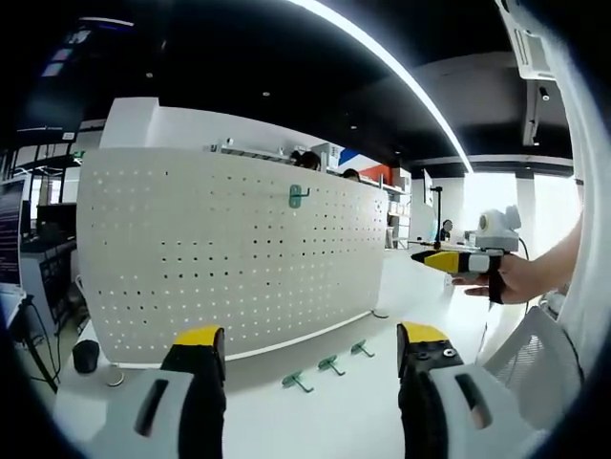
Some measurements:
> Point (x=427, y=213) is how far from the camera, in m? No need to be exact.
4.67m
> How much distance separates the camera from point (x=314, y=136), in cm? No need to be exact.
334cm
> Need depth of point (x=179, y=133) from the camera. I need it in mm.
2080mm
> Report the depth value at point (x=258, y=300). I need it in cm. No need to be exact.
35cm
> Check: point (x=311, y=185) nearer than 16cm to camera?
No
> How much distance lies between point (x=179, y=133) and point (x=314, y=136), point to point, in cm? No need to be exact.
227cm
